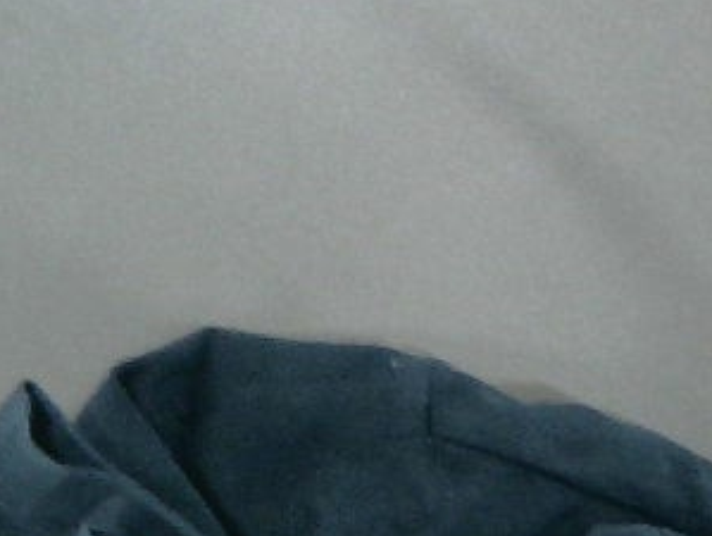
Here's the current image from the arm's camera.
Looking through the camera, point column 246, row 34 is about 23.3 centimeters away.
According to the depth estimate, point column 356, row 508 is 22.9 centimeters from the camera.
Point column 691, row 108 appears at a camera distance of 22.8 centimeters.
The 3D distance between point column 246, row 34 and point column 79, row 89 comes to 3.8 centimeters.
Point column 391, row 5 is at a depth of 23.1 centimeters.
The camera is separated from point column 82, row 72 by 23.4 centimeters.
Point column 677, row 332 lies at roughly 22.9 centimeters from the camera.
